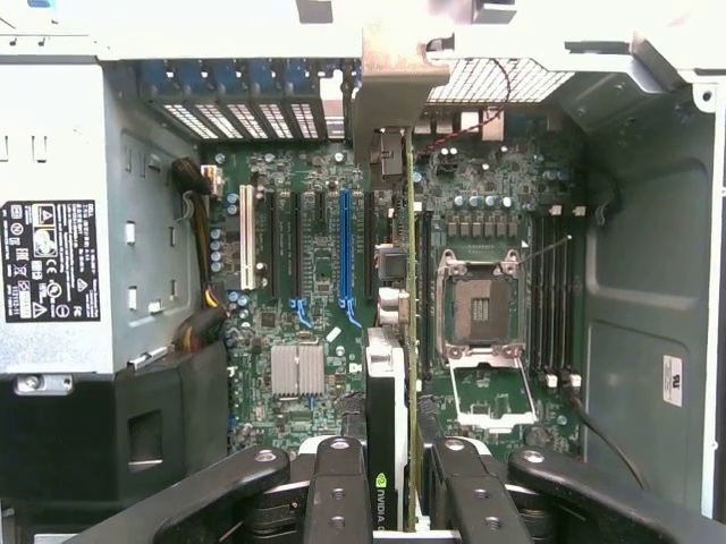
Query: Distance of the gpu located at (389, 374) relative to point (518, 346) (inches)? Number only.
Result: 11.4
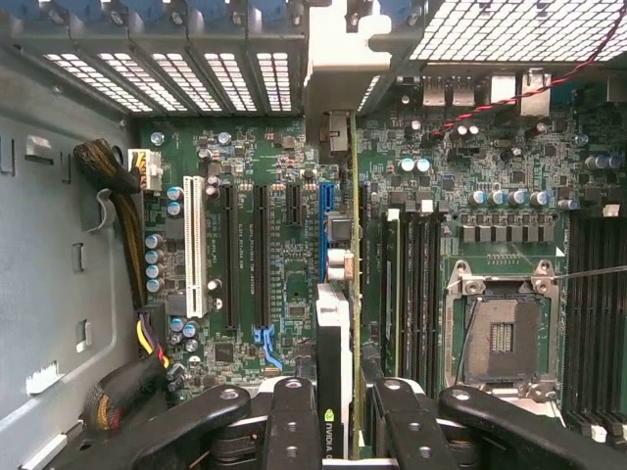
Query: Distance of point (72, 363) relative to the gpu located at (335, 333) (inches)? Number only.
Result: 5.3
